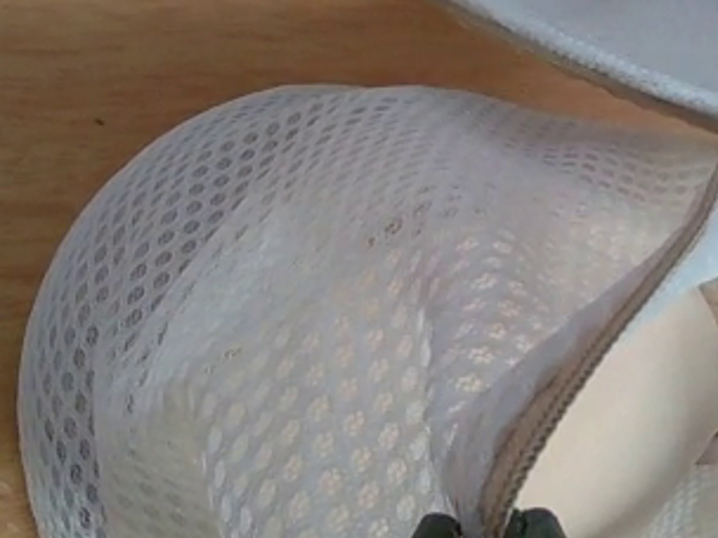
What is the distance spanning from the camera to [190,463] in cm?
16.7

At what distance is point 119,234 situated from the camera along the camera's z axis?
19.6 centimetres

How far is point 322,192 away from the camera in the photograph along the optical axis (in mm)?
183

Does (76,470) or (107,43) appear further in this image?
(107,43)

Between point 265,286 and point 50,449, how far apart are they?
0.06 metres

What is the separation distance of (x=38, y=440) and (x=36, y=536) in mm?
24

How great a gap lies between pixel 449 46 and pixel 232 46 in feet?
0.26

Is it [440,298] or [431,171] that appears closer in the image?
[440,298]

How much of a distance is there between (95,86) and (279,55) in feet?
0.18

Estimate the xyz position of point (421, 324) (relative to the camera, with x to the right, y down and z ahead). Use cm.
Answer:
(1.1, 0.9, 15.5)

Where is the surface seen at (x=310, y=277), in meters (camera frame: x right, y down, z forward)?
(-0.008, 0.001, 0.170)

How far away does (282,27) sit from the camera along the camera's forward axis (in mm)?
261

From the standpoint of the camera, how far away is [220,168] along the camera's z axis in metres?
0.20

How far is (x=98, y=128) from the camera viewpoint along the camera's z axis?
0.23 metres

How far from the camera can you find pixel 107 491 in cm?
18.2

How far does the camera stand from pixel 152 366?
175mm
